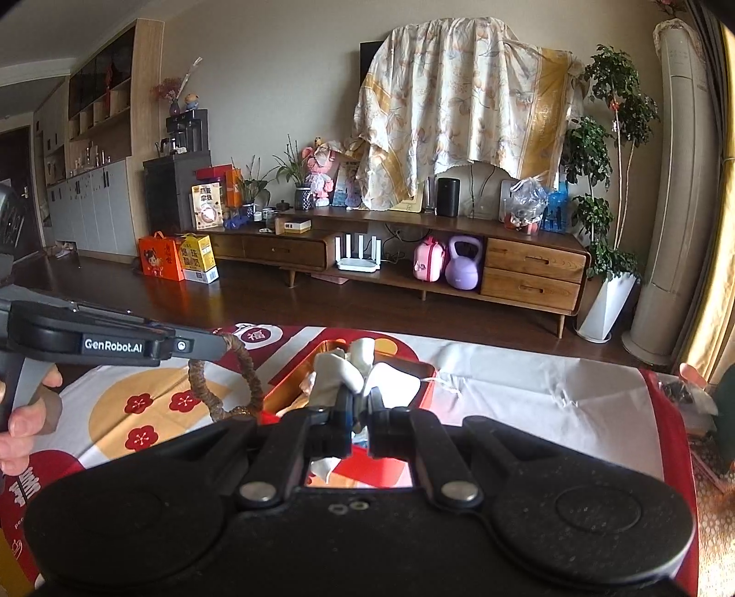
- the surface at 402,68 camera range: 1454 mm.
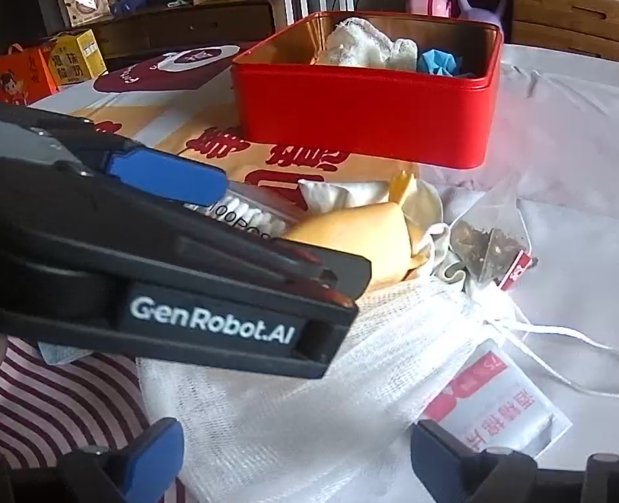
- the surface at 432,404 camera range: 163 mm.
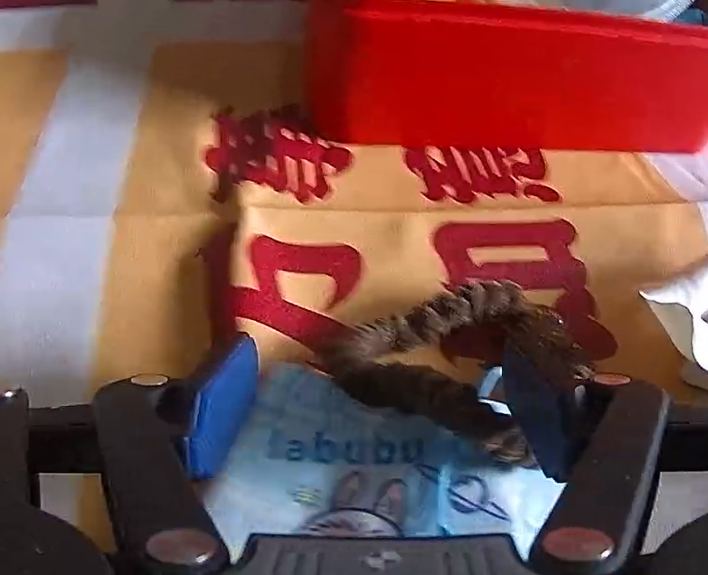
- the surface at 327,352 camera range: 186 mm.
